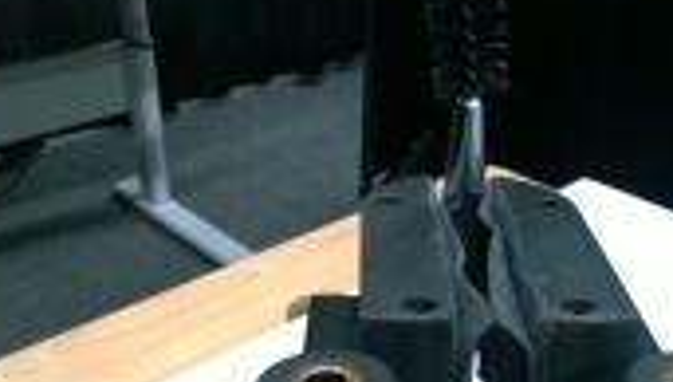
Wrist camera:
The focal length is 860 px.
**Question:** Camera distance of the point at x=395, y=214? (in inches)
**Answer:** approx. 4.3 inches

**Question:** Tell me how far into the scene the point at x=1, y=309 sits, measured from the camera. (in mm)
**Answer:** approx. 1629 millimeters

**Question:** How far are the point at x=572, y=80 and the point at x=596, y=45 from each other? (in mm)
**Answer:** approx. 76 millimeters

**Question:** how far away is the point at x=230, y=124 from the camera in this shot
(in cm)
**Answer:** approx. 248.8 centimeters

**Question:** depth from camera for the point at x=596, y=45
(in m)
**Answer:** approx. 1.241 meters

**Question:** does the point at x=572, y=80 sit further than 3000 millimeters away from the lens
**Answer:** nope

